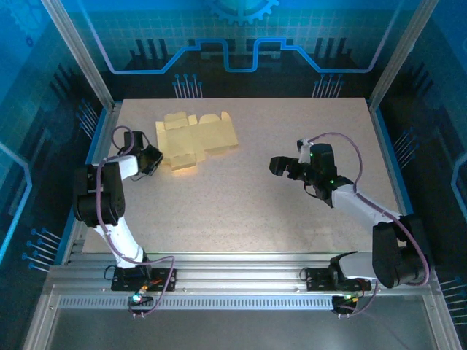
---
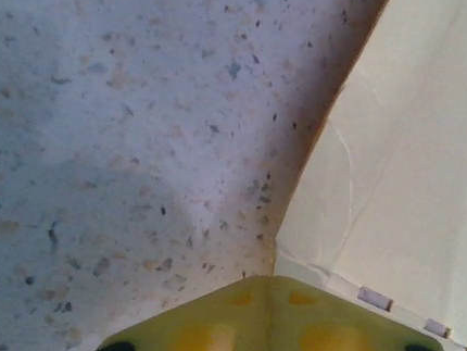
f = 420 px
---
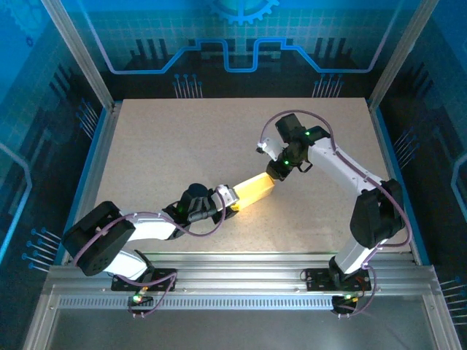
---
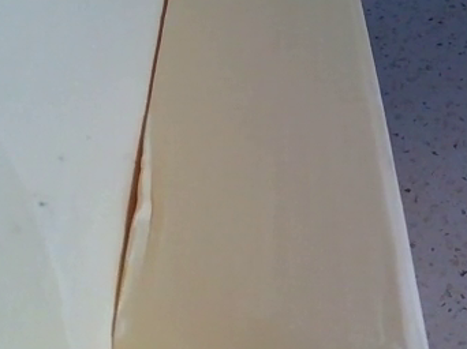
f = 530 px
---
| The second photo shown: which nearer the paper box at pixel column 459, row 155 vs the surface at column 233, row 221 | the surface at column 233, row 221 |
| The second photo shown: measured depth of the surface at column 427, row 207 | 15.2 centimeters |
